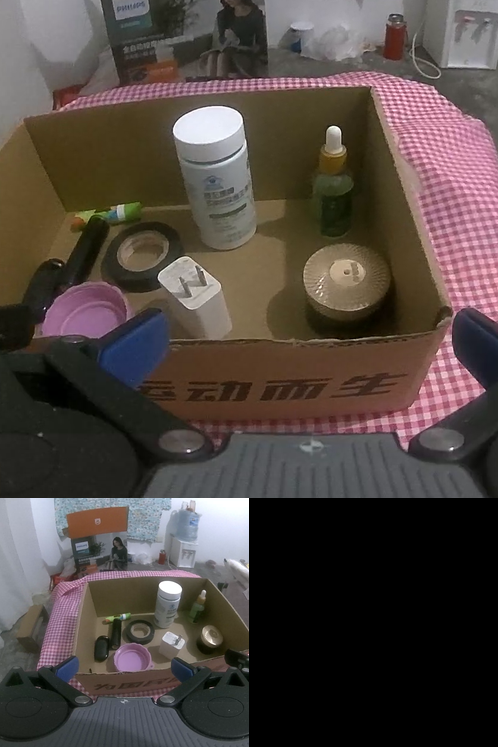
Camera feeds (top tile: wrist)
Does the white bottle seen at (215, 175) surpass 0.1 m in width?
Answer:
no
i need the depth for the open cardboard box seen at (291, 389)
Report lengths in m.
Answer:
0.209
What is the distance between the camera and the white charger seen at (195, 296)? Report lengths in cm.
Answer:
26.1
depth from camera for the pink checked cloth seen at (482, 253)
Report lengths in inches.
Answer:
13.4
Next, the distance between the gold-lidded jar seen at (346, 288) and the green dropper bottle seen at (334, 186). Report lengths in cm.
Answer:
8.5
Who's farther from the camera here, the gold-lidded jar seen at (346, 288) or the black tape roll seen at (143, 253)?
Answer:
black tape roll
